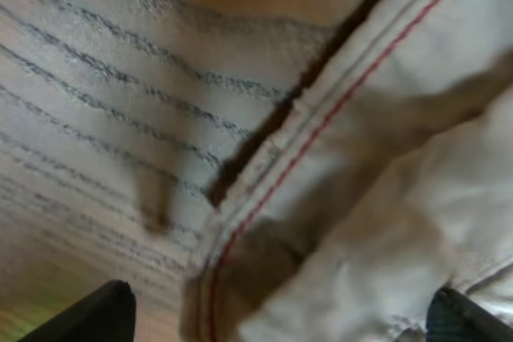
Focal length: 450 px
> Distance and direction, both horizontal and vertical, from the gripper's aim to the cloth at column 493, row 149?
right by 1.4 in, then up by 1.5 in
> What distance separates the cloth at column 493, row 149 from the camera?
around 3.0 in
